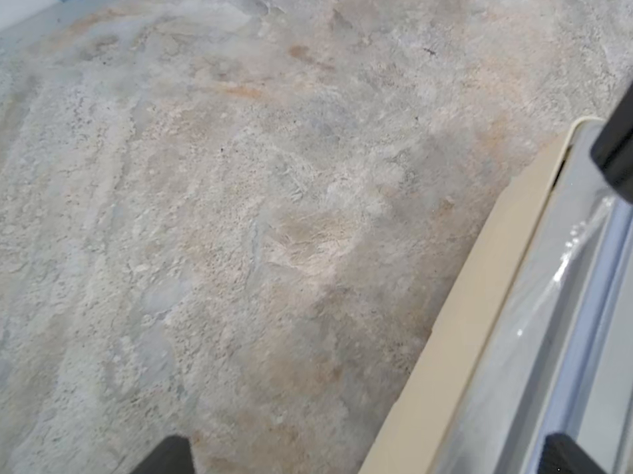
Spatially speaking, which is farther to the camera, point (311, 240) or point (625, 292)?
point (311, 240)

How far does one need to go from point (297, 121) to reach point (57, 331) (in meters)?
0.137

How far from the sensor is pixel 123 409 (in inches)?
7.03

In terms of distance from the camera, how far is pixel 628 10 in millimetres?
296

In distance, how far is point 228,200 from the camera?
21.7 cm

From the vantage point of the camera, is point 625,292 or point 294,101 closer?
point 625,292

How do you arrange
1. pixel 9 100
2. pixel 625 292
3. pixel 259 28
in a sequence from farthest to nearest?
1. pixel 259 28
2. pixel 9 100
3. pixel 625 292

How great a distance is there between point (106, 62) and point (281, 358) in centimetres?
17.8

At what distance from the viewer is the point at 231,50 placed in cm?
25.9

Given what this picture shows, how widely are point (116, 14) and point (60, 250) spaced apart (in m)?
0.140

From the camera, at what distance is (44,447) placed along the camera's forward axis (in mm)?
174

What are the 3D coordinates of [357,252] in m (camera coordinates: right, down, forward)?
(0.020, 0.006, 0.207)

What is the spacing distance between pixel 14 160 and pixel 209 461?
15.6 centimetres

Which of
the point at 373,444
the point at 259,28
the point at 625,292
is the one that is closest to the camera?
the point at 625,292

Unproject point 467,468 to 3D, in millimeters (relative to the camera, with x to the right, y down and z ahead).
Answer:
(39, 54, 114)

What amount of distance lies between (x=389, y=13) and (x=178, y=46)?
0.434ft

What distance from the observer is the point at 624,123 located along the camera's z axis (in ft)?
0.268

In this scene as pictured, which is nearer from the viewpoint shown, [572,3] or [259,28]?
[259,28]

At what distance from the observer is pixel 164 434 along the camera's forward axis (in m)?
0.175

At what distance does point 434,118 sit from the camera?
24.4 centimetres

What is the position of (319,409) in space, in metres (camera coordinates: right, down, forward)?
(0.003, 0.062, 0.179)

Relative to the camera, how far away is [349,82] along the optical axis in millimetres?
252

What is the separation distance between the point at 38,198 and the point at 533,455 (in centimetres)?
21.5
